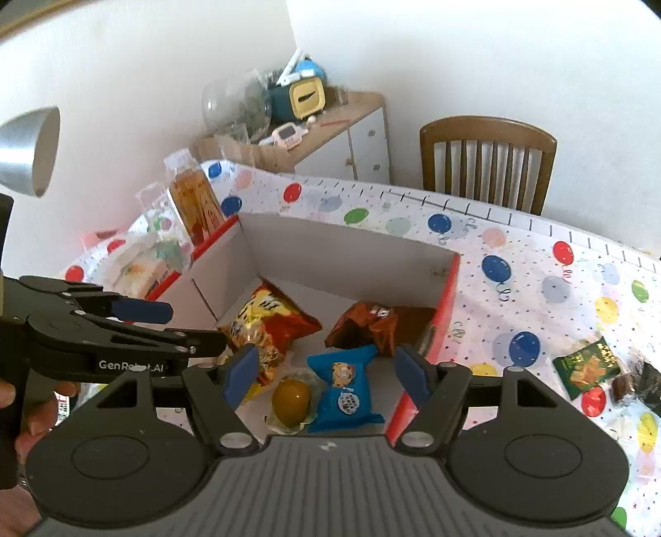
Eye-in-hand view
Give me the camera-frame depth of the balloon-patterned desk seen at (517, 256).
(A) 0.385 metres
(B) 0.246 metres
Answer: (A)
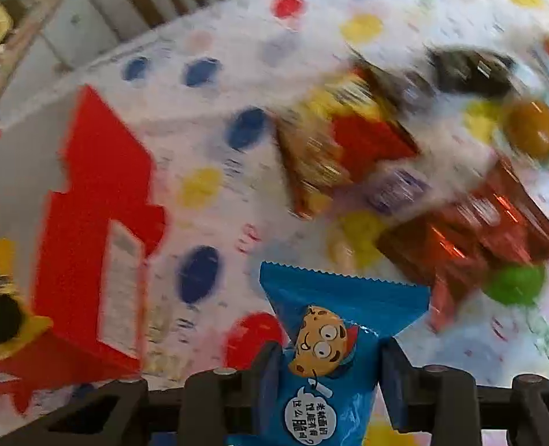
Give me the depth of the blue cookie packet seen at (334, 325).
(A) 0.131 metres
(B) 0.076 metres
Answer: (A)
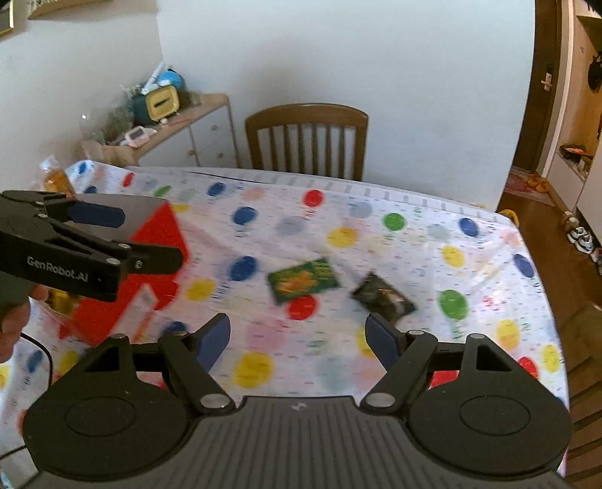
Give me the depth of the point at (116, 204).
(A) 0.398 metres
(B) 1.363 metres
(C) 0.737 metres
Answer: (A)
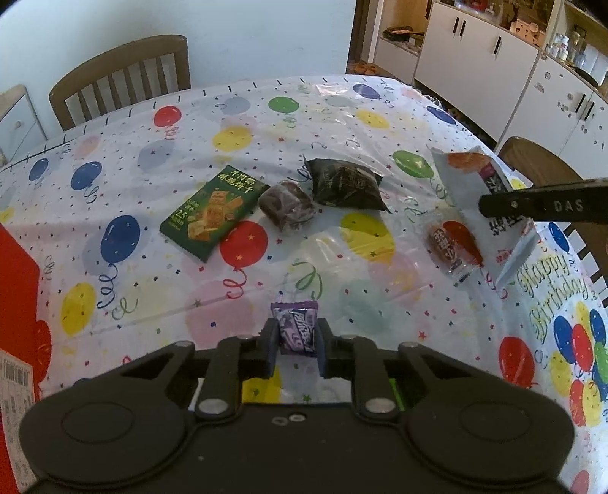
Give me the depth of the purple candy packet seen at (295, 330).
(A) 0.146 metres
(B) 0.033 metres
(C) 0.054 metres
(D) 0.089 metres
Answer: (A)
